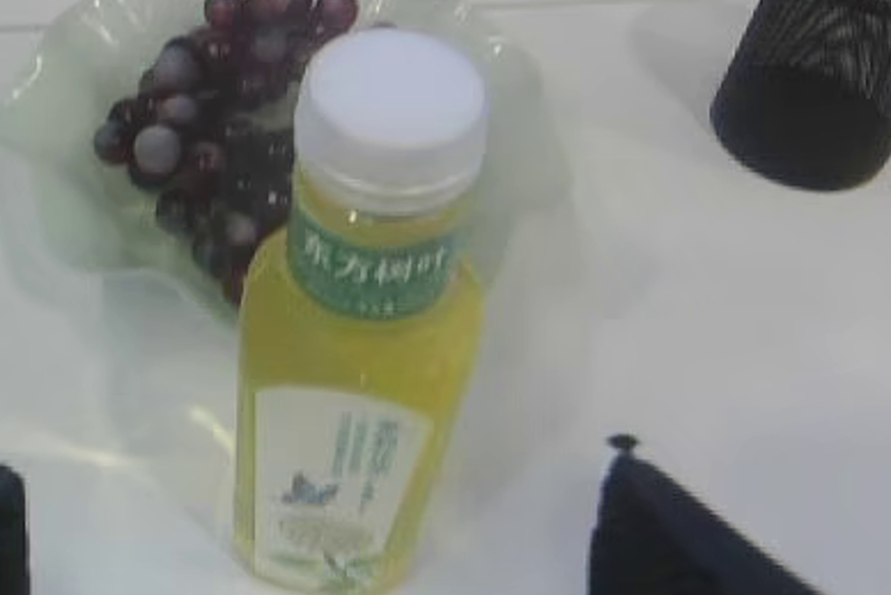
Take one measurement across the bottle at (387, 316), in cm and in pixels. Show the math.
True span ≈ 5.8 cm
Edge pixels: (247, 291), (477, 333)
Span in the image = √((477 - 247)² + (333 - 291)²) = 234 px
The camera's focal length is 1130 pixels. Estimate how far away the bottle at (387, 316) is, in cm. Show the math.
Distance from the camera = focal length · true span / span in the image = 1130 · 5.8 / 234 = 28.0 cm
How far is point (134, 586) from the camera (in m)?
0.372
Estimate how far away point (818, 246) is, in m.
0.483
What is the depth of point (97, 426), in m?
0.409
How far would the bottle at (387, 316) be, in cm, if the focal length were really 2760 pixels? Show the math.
Distance from the camera = focal length · true span / span in the image = 2760 · 5.8 / 234 = 68.4 cm
